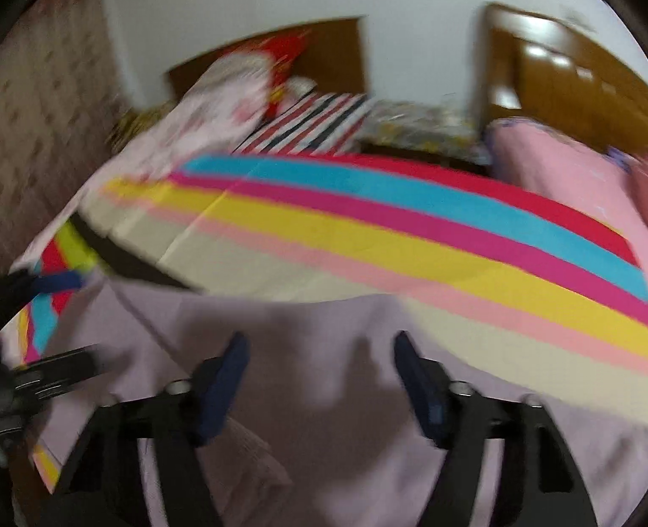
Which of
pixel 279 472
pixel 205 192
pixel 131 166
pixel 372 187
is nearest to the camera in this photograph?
pixel 279 472

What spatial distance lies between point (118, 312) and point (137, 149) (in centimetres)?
120.4

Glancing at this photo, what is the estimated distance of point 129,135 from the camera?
4.302 ft

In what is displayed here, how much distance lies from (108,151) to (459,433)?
2.413 meters

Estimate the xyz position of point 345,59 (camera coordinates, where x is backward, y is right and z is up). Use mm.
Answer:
(-1013, 113, 1011)

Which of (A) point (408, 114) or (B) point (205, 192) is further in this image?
(A) point (408, 114)

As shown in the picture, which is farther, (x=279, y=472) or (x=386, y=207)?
(x=386, y=207)

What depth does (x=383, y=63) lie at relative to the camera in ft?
3.225

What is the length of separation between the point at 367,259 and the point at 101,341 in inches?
10.40

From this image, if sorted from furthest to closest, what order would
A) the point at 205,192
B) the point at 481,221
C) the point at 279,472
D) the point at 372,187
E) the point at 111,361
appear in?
the point at 205,192 > the point at 372,187 > the point at 481,221 > the point at 111,361 > the point at 279,472

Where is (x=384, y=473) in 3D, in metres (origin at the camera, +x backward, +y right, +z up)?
(-0.105, 0.033, -0.112)

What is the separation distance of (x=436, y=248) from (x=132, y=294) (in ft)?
0.958

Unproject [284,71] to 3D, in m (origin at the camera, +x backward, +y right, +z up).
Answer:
(-0.976, -0.177, 0.894)

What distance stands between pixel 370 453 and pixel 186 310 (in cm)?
16.8

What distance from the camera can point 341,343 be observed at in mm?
155

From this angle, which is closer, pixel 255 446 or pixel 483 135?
pixel 255 446

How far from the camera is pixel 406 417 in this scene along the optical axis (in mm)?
124

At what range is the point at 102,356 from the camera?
0.164 meters

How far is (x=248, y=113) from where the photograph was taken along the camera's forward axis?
86.4 cm

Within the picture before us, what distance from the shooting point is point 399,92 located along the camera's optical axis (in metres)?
1.077

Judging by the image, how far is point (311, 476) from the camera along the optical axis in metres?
0.109

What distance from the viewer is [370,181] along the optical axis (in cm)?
29.6

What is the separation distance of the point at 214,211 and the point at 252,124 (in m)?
0.762
